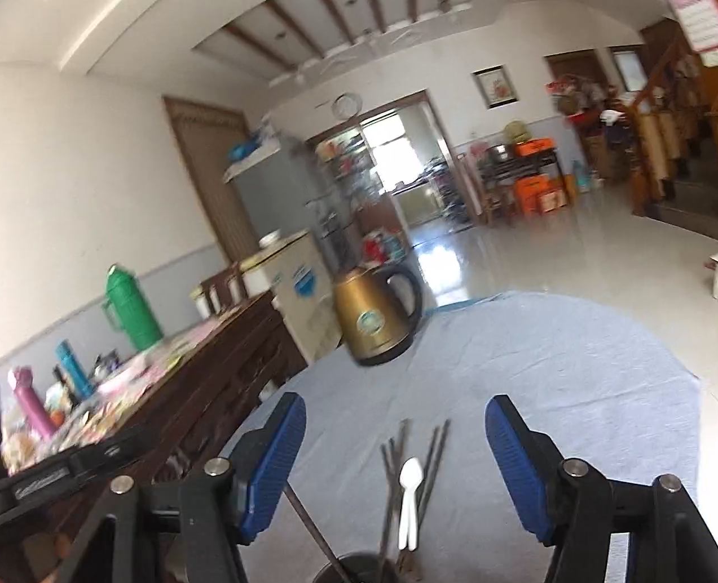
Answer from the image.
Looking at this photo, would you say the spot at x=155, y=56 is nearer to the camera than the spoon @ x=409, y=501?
no
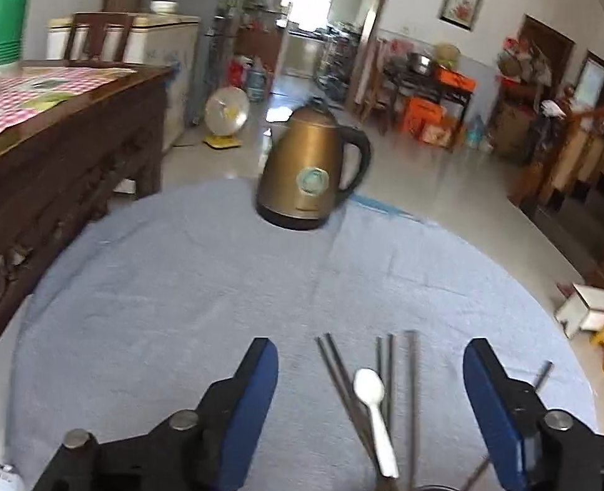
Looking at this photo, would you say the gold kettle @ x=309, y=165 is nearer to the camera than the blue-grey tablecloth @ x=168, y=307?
no
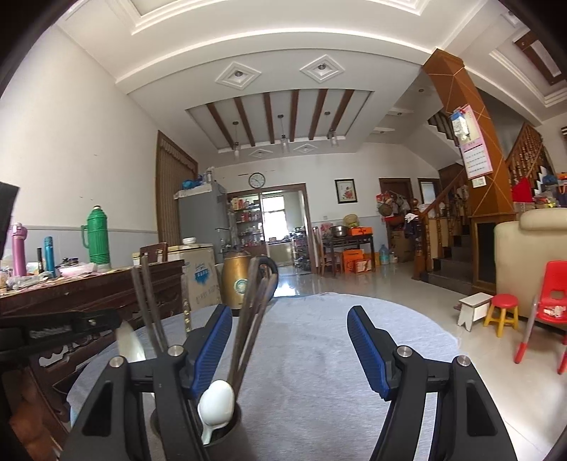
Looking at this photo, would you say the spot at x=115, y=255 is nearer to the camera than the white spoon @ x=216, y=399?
no
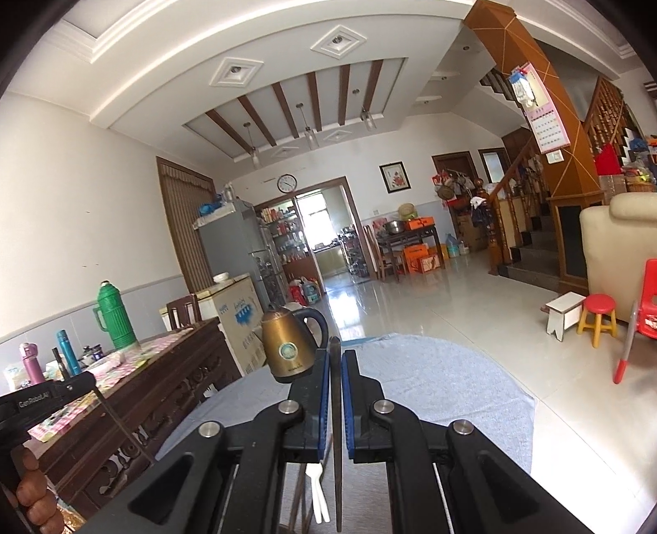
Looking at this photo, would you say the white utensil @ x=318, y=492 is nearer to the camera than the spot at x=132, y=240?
yes
